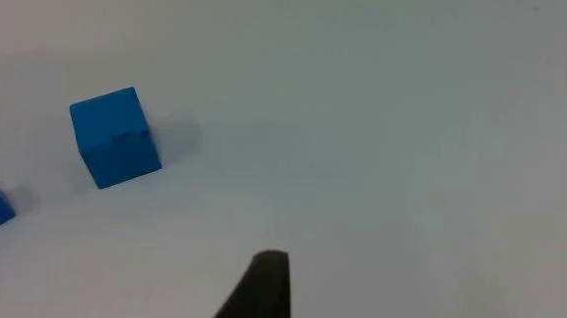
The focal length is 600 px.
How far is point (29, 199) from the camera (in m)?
0.46
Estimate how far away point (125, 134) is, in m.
0.44
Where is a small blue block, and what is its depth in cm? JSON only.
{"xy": [115, 145], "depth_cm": 44.0}
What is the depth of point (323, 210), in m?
0.45
